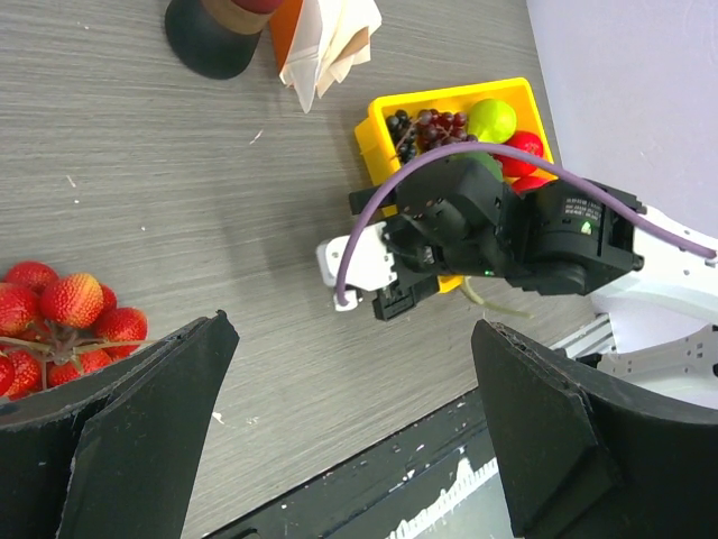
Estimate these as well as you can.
Camera distance of the point at 624,257? -> Approx. 0.306 m.
What's the depth of the point at 445,80 in this frame? -> Approx. 0.699 m.
Find the distance between the point at 499,420 and the point at 624,257. -> Approx. 0.241 m.
What is the distance between the point at 265,367 and the point at 445,80, measured point to point? -> Approx. 0.527 m.
Tell me the distance from the viewpoint to the point at 144,380. -> Approx. 0.093 m.
